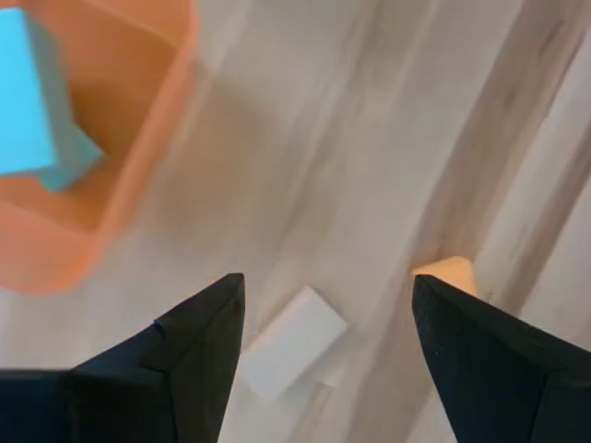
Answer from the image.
Input: Estimate, in the real 3D scene, the distance from the spot at pixel <366, 196> to the spot at pixel <161, 156>. In centimeters, please. Use a full sentence.
Output: The real-world distance between the spot at pixel <366, 196> and the spot at pixel <161, 156> is approximately 11 cm.
Input: how far away is the spot at pixel <224, 293> from the camera in this shot
In centimeters, please. Use a full sentence.
Output: The distance between the lens and the spot at pixel <224, 293> is 9 cm.
Input: Quick one: depth of the spot at pixel <564, 224>? In centimeters, please. Use a full sentence.
Output: By my estimate, the spot at pixel <564, 224> is 24 cm from the camera.
Input: Compute the depth of the spot at pixel <46, 122> in camera coordinates. In centimeters, please. Use a full sentence.
Output: Along the camera's viewing axis, the spot at pixel <46, 122> is 16 cm out.
Input: Say which is nearer to the lens: the spot at pixel <206, 395> or the spot at pixel <196, 212>. Use a full sentence.
Output: Depth-wise, of the spot at pixel <206, 395> and the spot at pixel <196, 212>, the nearer is the spot at pixel <206, 395>.
